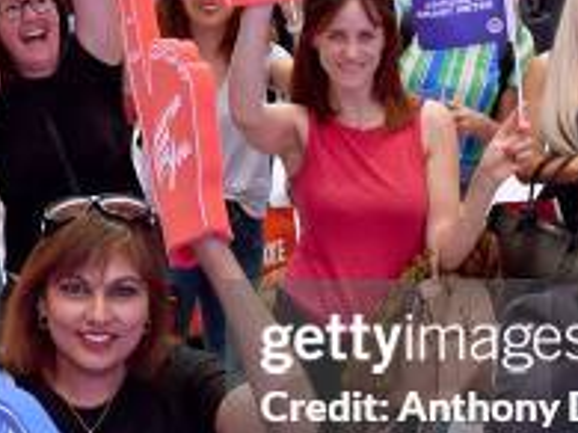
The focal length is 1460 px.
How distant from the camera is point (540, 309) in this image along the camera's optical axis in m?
2.29

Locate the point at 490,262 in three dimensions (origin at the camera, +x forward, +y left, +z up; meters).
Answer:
(2.91, -0.38, -0.09)

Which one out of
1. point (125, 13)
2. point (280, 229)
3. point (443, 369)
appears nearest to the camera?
point (125, 13)

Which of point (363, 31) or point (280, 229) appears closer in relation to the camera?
point (363, 31)

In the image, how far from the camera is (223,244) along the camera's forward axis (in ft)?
6.78

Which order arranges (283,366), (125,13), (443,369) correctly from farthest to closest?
(443,369) > (125,13) > (283,366)

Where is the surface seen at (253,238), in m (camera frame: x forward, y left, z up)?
(3.69, 0.09, -0.06)

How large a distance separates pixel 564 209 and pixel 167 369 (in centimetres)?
148

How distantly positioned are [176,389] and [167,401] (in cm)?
2

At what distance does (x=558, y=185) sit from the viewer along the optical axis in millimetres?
3339

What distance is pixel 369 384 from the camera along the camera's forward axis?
3145mm

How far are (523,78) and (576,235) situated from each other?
880 millimetres

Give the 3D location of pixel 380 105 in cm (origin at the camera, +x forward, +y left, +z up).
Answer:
(310, -19, 23)

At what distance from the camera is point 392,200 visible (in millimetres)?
3029

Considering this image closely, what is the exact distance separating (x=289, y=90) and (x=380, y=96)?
0.25 m

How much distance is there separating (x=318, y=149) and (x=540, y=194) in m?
0.61

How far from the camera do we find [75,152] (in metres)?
3.06

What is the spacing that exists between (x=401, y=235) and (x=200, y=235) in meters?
1.08

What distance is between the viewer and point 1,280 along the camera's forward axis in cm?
359

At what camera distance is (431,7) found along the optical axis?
3.64m

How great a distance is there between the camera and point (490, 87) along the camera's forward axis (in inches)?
154

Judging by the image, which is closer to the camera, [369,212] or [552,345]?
[552,345]

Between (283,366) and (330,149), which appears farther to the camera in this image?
(330,149)
